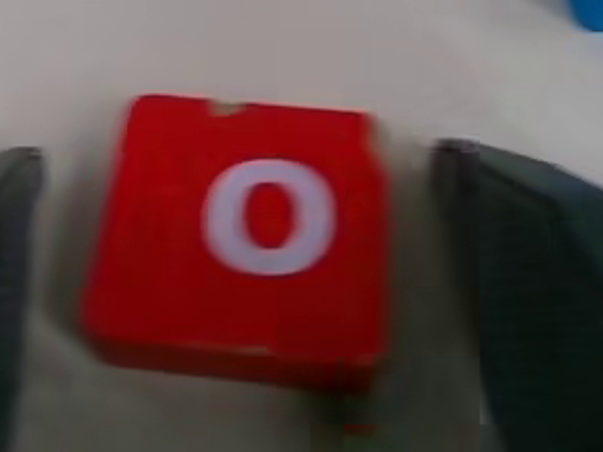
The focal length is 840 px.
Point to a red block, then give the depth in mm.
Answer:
[245,234], 96 mm

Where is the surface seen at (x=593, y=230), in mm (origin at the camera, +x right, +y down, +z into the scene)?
(25, 0, 76)

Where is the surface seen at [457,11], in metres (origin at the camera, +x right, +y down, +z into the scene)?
(0.023, -0.031, 0.123)

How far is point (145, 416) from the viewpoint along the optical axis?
96mm

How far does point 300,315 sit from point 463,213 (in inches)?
0.94

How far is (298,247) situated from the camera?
0.096 m

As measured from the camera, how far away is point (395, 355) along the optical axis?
0.102m

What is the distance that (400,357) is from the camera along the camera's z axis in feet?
0.333

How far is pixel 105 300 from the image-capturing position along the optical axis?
0.091 meters

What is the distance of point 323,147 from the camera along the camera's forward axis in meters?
0.103

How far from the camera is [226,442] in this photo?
0.096m

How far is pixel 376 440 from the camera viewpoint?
9.7 cm

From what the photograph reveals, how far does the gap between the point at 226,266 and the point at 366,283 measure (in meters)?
0.015

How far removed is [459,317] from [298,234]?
23 mm

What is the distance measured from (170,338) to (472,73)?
5.7 centimetres
